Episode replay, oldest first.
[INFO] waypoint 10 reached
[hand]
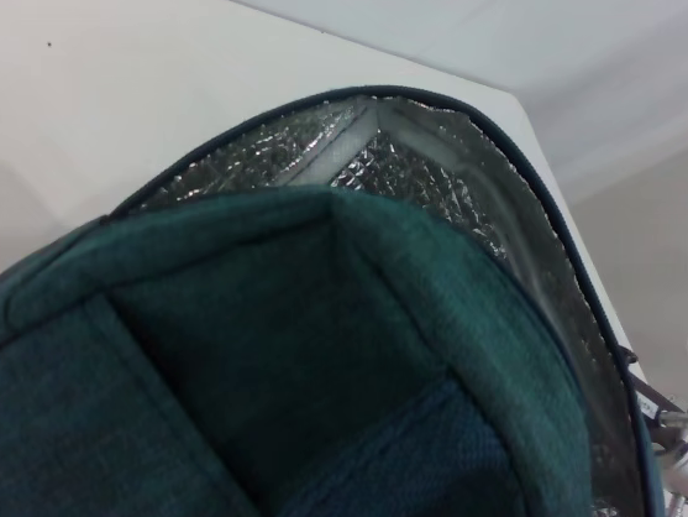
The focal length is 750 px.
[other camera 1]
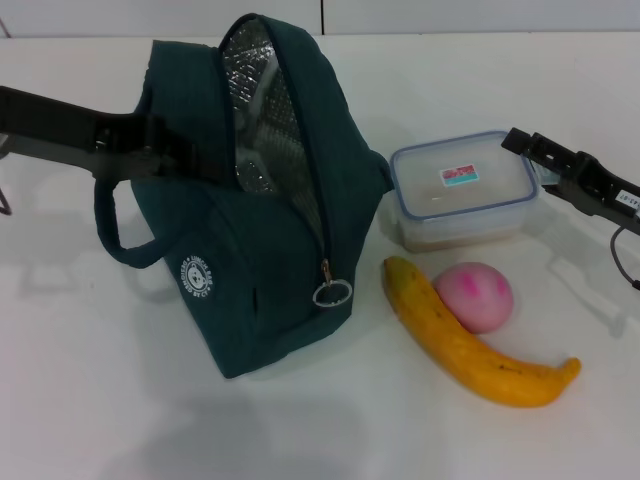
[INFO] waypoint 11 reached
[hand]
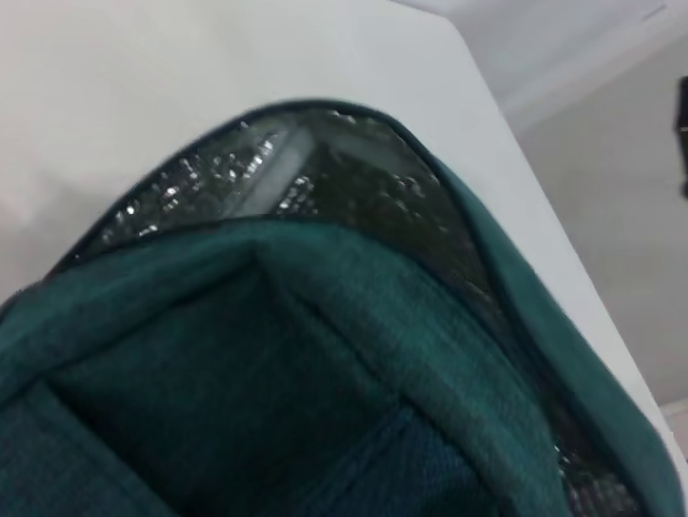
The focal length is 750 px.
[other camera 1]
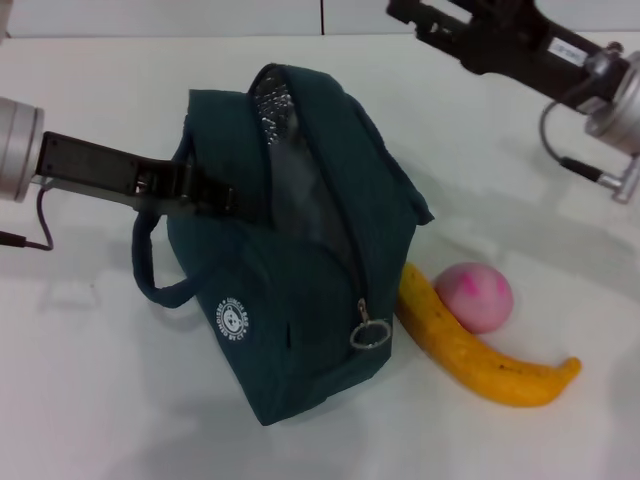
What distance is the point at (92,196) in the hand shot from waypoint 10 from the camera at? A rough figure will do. roughly 0.35 metres
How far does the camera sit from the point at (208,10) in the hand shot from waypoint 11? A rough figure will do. roughly 0.47 metres
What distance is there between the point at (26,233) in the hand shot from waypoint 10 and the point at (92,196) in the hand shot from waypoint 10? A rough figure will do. roughly 0.04 metres
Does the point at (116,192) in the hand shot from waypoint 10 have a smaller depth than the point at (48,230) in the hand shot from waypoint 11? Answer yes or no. no
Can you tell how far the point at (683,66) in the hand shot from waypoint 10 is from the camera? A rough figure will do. roughly 1.01 metres
